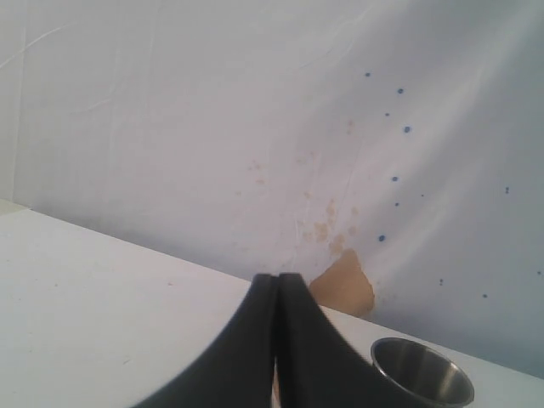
(1) What depth would a depth sensor at the camera report for the tumbler seen at (422, 374)?
Solution: About 389 mm from the camera.
(2) Work out how far the surface at (25, 178) is from the camera's viewpoint.
Solution: Depth: 804 mm.
(3) Estimate how far from the lens the surface at (188, 81) is.
Solution: 716 mm, roughly.
(4) what depth is the surface at (181, 310) at
Solution: That's 581 mm.
(5) Next, the distance between the tumbler seen at (422, 374) and the surface at (249, 218).
Solution: Straight line: 407 mm.
